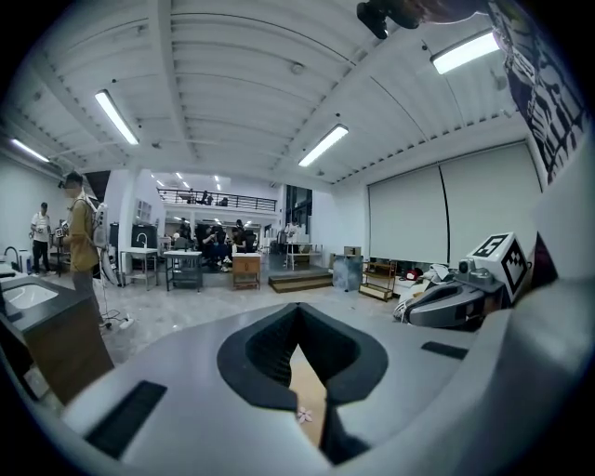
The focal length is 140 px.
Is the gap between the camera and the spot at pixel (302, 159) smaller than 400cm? Yes.
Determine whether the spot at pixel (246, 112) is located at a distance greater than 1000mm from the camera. Yes.
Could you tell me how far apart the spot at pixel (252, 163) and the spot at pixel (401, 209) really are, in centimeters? Around 350.2cm, point to point.
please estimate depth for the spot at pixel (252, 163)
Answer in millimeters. Approximately 3036mm.
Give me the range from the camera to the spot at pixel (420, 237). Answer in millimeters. Maybe 2175mm.
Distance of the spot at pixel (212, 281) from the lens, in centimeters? Around 280.3cm.
